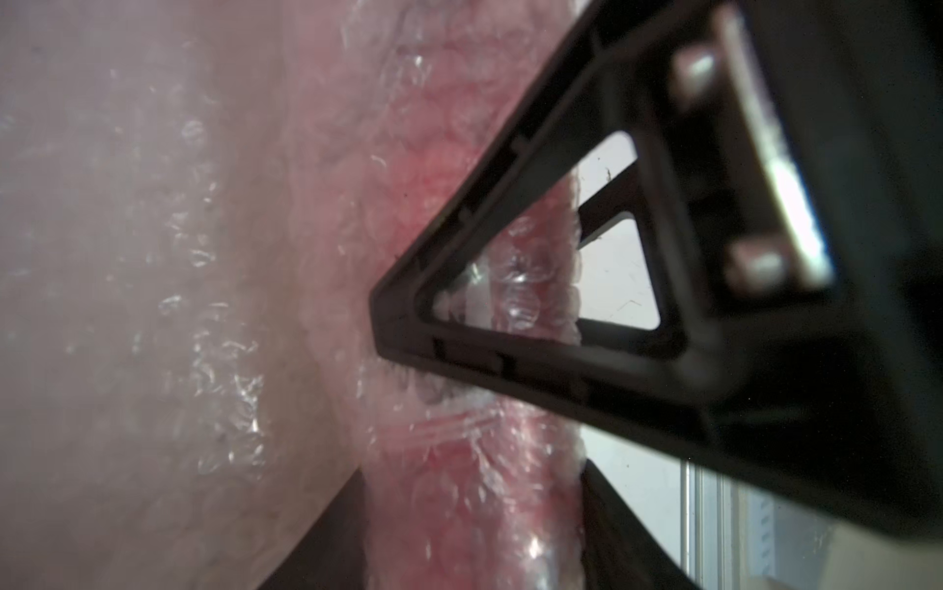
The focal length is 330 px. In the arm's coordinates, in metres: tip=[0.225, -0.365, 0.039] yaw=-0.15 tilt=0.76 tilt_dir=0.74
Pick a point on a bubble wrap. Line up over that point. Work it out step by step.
Bubble wrap: at (175, 461)
Going straight down, the gripper lands at: (434, 448)
Error right in the image ≈ -0.070 m
Error up in the image ≈ 0.010 m, ignoring height (the point only appears below the landing spot because of the viewpoint)
Image right, in the arm's axes = (cos(yaw), sin(yaw)) = (cos(-0.15), sin(-0.15)) = (0.989, -0.149)
Image up, in the arm's axes = (-sin(yaw), cos(yaw)) = (0.149, 0.989)
Move = error right × image right + error up × image up = -0.070 × (0.989, -0.149) + 0.010 × (0.149, 0.989) = (-0.068, 0.020) m
New position = tip + move = (0.225, -0.365) + (-0.068, 0.020) = (0.157, -0.345) m
Length of the move = √((-0.068)² + 0.020²) = 0.071 m
Lined up already (within 0.02 m)? 0.071 ≥ 0.02, so no
